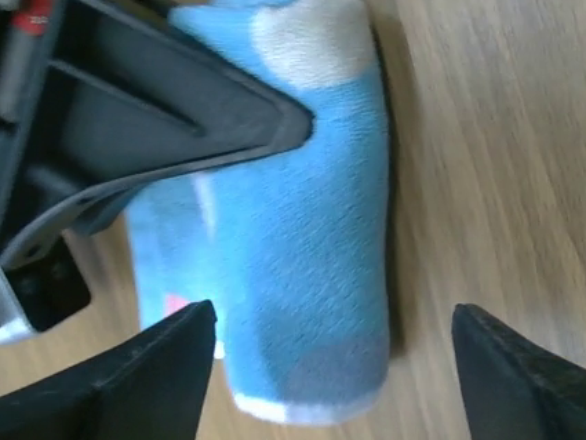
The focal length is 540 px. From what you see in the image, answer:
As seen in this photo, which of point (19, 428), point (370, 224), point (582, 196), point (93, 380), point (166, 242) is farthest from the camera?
point (166, 242)

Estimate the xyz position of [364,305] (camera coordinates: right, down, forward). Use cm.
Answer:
(2.4, 2.8, 17.6)

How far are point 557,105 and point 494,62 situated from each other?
2.3 cm

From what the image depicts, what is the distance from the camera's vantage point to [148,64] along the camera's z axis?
172 mm

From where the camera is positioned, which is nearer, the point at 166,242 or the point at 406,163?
the point at 406,163

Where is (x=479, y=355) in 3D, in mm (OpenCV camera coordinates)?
(42, 31, 117)

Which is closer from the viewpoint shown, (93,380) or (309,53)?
(93,380)

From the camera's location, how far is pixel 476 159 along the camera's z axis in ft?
0.561

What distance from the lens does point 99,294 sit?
28.8 cm

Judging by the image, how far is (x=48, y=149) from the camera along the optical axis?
185 mm

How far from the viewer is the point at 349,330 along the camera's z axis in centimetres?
17.5

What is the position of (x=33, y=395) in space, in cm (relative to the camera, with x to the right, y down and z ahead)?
(-4.1, 2.8, 8.8)

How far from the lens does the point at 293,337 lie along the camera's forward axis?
6.95 inches

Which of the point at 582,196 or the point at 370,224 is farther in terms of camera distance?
the point at 370,224

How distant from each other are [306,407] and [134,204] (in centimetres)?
11.2

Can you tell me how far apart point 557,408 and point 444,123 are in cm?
12.0

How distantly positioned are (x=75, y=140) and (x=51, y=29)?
0.113 ft

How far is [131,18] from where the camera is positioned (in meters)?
0.167

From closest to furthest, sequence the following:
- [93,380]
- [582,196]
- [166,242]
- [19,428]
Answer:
1. [19,428]
2. [93,380]
3. [582,196]
4. [166,242]

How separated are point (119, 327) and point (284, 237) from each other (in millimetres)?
149

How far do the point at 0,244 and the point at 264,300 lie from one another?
9.2 centimetres

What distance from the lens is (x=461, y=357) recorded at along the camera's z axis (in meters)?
0.138

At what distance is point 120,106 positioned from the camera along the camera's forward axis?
17.7cm
